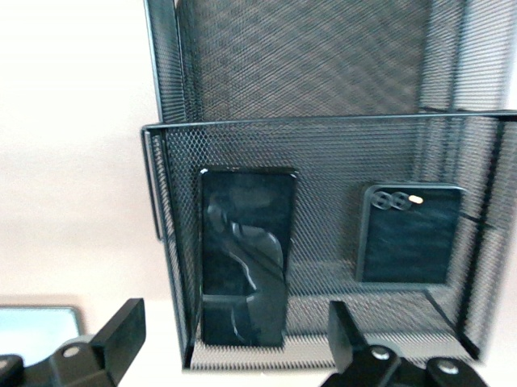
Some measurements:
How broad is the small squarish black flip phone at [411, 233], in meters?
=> Maybe 0.069 meters.
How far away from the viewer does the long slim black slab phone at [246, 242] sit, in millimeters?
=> It's about 236 millimeters away.
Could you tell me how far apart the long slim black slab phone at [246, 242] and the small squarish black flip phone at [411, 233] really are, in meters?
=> Roughly 0.122 meters in a straight line.
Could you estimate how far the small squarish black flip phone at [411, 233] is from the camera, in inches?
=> It's roughly 9.0 inches from the lens.
